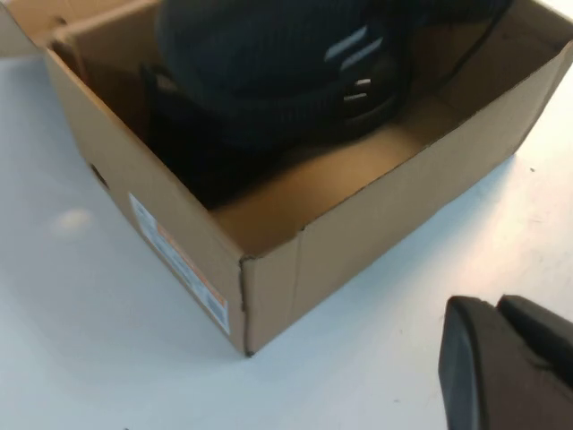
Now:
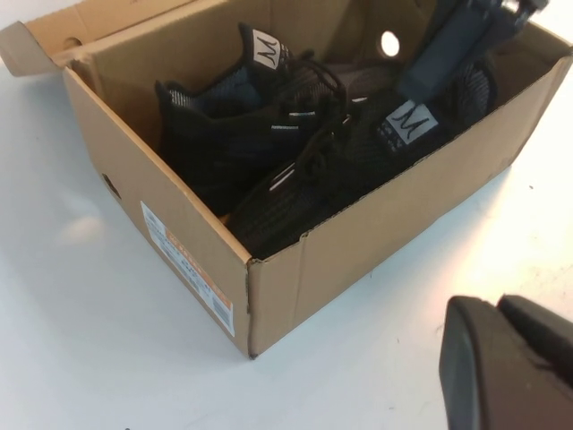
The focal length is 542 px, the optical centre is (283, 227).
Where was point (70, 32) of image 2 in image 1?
[54, 10]
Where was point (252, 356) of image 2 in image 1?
[248, 354]
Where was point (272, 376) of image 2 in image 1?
[269, 374]
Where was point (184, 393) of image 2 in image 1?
[177, 393]
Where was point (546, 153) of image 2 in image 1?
[551, 138]
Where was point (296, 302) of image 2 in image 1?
[294, 298]
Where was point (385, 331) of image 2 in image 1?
[385, 325]
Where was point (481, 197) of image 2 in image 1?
[484, 184]
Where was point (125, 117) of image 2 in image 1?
[112, 103]
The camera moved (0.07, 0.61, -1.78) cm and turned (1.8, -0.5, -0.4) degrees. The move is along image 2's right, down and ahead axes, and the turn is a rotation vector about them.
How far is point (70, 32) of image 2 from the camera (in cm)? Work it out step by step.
In image 1: (54, 10)
Lens distortion: small
Without the rotation = (54, 10) rotated by (-1.8, 0.5, 0.4) degrees = (64, 29)
Disparity in x = 64 - 70 = -6 px, too small to triangulate
Estimated depth ≈ 57.5 cm
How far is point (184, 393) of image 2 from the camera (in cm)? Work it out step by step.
In image 1: (177, 393)
Lens distortion: small
Without the rotation = (177, 393) rotated by (-1.8, 0.5, 0.4) degrees = (180, 411)
Disparity in y = 411 - 393 = 18 px
Pixels from centre = 411 - 227 = 184 px
Depth = (focal length × move down - pixels from centre × move ahead) / disparity = (542 × 0.61 - 184 × (-1.78)) / 18 = (330.62 - (-327.52)) / 18 = 658.14 / 18 = 36.6 cm
